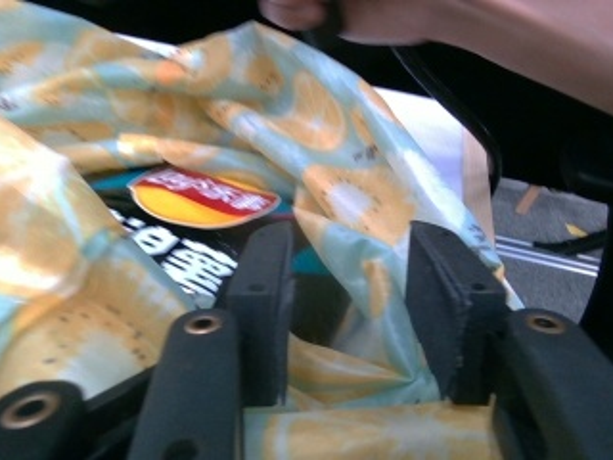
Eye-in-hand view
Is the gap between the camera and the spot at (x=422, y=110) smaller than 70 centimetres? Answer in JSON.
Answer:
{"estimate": true}
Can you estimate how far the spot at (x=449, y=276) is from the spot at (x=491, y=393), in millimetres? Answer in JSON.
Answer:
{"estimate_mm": 22}
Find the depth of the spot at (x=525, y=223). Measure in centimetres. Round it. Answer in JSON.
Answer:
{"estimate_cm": 135}
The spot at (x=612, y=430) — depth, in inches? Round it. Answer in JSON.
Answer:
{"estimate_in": 2}
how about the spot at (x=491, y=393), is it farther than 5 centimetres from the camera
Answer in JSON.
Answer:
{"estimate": true}
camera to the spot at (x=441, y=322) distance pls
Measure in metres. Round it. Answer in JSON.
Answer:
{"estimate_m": 0.08}
